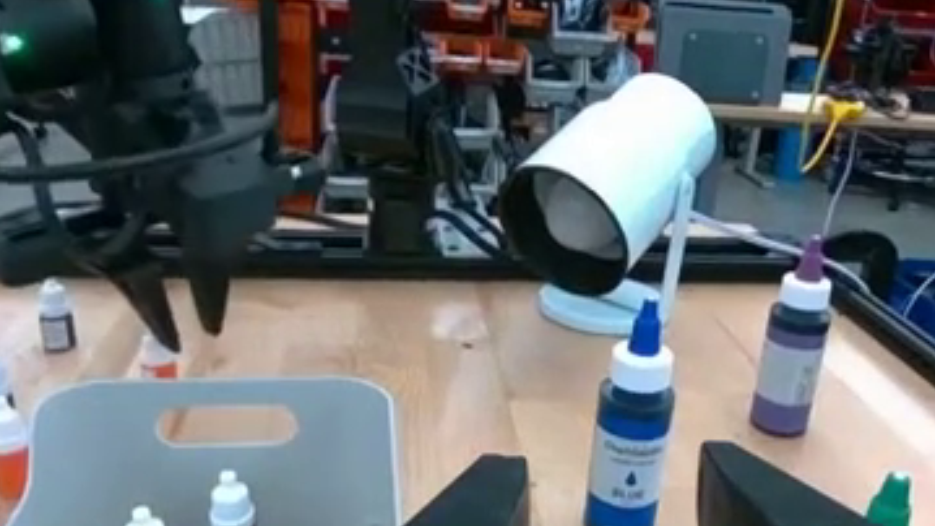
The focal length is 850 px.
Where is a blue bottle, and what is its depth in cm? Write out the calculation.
Position in the image: (636, 394)
Edges: (598, 418), (668, 427)
Apparent size = sqrt((668 - 598)^2 + (427 - 418)^2) = 71 px
Real size ≈ 3.0 cm
Depth = focal length * real size / apparent size = 850 * 3.0 / 71 = 35.9 cm
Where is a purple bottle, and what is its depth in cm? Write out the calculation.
Position in the image: (798, 326)
Edges: (773, 434), (818, 239)
Apparent size = sqrt((818 - 773)^2 + (434 - 239)^2) = 200 px
Real size ≈ 11.2 cm
Depth = focal length * real size / apparent size = 850 * 11.2 / 200 = 47.6 cm
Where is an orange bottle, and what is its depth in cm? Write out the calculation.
Position in the image: (3, 425)
Edges: (6, 399), (6, 498)
Apparent size = 498 - 399 = 99 px
Real size ≈ 4.4 cm
Depth = focal length * real size / apparent size = 850 * 4.4 / 99 = 37.8 cm
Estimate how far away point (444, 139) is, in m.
0.658
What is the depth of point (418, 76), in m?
0.618
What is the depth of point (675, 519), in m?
0.403
